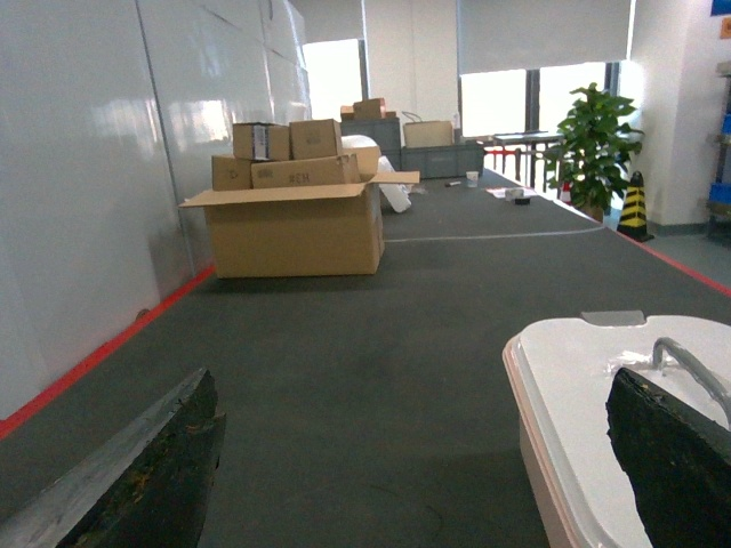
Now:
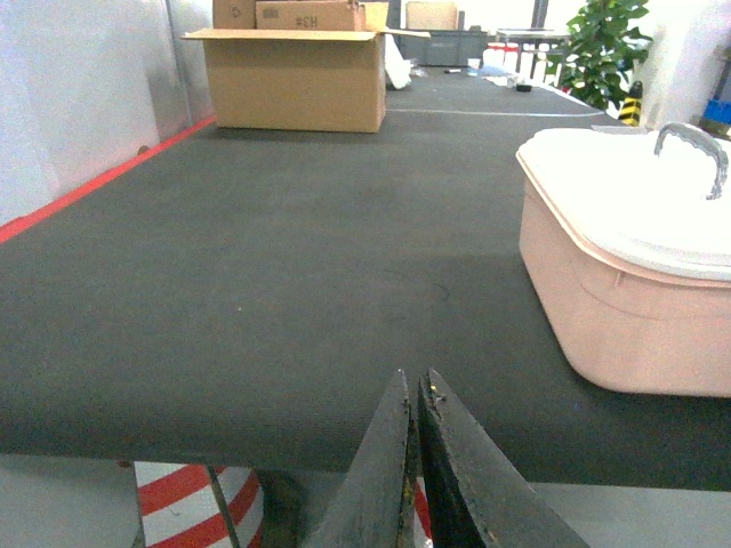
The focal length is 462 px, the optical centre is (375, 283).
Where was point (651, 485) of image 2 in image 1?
out of view
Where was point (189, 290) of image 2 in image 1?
hidden
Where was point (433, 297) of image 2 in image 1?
[423, 531]
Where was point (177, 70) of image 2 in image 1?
[180, 226]
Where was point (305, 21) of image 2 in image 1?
[297, 177]
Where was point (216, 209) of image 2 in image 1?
hidden
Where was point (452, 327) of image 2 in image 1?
out of view
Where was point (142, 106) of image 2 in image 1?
[141, 272]
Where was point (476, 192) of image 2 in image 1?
[475, 352]
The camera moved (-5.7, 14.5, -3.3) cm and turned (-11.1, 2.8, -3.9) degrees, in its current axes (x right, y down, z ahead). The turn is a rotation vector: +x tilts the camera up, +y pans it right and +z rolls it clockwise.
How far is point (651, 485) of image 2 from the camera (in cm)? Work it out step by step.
In image 1: out of view, so can't triangulate
Estimated depth ≈ 38.4 cm
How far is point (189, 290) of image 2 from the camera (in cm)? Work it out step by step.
In image 1: hidden, so can't triangulate
Estimated depth ≈ 55.2 cm
